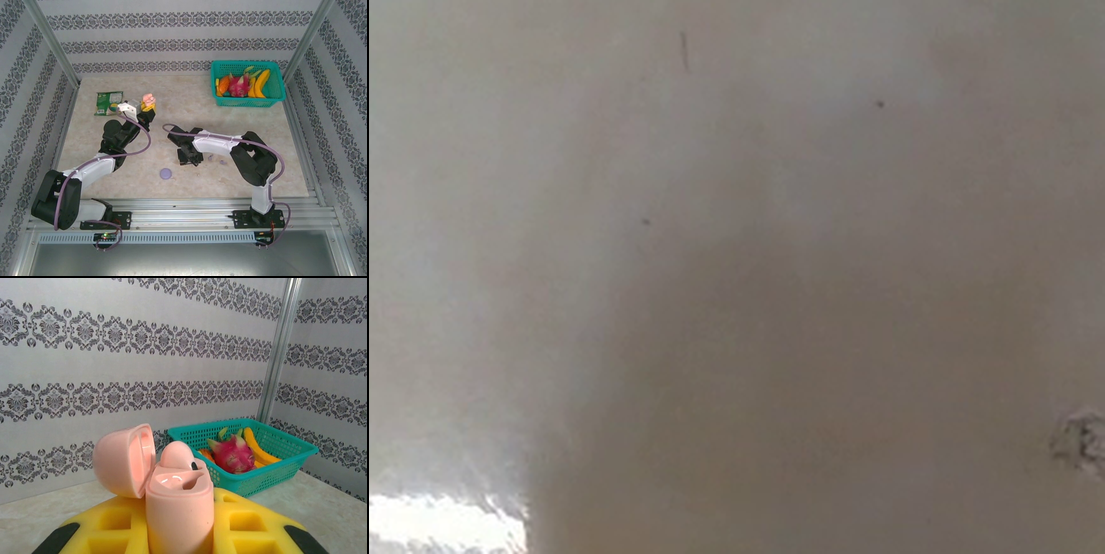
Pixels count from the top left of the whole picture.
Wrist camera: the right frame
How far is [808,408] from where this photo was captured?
82 mm

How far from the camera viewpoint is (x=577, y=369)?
8.4 cm

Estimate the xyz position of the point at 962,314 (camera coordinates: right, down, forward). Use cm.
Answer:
(1.8, 0.3, 7.8)

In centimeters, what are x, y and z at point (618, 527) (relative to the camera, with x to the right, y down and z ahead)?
(-1.0, 2.2, 8.7)

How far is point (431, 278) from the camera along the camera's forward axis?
8.5 cm

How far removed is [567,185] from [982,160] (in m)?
0.03

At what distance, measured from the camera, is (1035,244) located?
3.00 inches

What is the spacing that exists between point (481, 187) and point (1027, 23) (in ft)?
0.14

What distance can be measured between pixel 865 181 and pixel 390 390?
4.3 cm

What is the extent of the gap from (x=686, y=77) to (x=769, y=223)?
0.01m

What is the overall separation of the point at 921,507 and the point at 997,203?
2.7 centimetres

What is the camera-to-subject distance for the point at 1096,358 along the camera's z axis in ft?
0.25

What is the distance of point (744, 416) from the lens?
0.08 meters

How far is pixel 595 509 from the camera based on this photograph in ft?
0.29

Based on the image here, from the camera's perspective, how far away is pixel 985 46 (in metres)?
0.07

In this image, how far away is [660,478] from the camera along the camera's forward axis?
0.09 metres

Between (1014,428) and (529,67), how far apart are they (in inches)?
1.86

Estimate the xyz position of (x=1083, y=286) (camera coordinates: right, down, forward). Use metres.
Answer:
(0.027, 0.001, 0.076)
